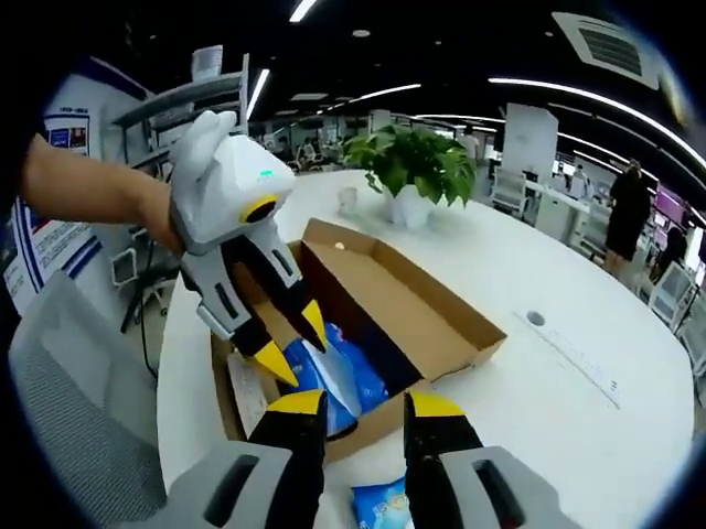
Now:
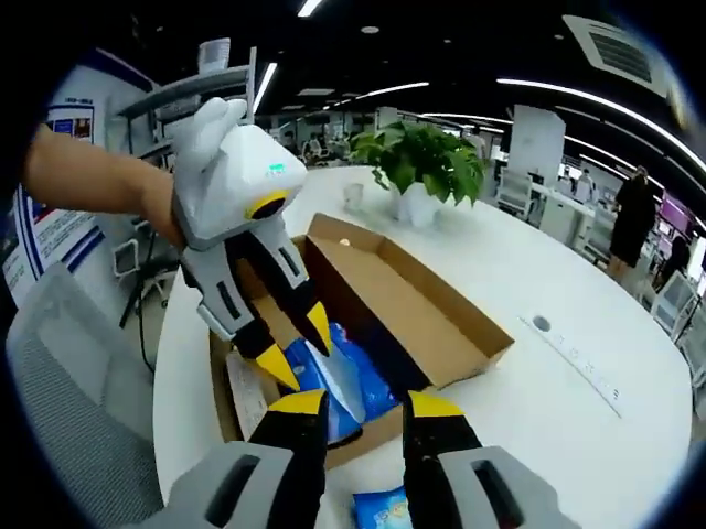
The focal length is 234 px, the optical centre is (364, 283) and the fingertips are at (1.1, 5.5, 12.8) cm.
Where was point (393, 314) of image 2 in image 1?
[386, 313]
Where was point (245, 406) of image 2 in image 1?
[246, 404]
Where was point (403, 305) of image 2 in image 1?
[396, 305]
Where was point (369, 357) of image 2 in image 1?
[364, 354]
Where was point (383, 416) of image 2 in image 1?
[377, 408]
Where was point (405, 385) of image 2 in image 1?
[399, 380]
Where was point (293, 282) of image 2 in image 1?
[288, 282]
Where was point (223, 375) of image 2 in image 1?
[225, 375]
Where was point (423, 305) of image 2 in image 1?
[416, 304]
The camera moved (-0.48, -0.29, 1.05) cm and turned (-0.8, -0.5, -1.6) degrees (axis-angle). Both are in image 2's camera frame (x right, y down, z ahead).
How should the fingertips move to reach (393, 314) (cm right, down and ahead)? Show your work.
In image 1: (386, 313)
Lens distortion: small
Without the rotation = (386, 313) rotated by (0.8, 0.5, 1.6) degrees = (387, 310)
Disparity in x = 387 - 393 = -6 px, too small to triangulate
Estimated depth ~ 24.3 cm
Right of the camera = (x - centre x) * depth / focal length = (393 - 364) * 24.3 / 234 = 3.0 cm
Down from the camera = (y - centre y) * depth / focal length = (314 - 283) * 24.3 / 234 = 3.2 cm
From the fingertips = (right, down, depth) - fingertips = (3.0, 3.2, 24.3) - (1.1, 5.5, 12.8) = (1.9, -2.3, 11.5) cm
If I closed now, would that point be between the fingertips? no
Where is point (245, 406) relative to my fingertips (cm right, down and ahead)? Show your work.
In image 1: (246, 404)
Lens distortion: too large to triangulate
Estimated depth ~ 15.3 cm
Right of the camera ~ -9.6 cm
Down from the camera ~ 10.0 cm
From the fingertips = (right, down, depth) - fingertips = (-9.6, 10.0, 15.3) - (1.1, 5.5, 12.8) = (-10.7, 4.5, 2.5) cm
If I closed now, would that point be between the fingertips? no
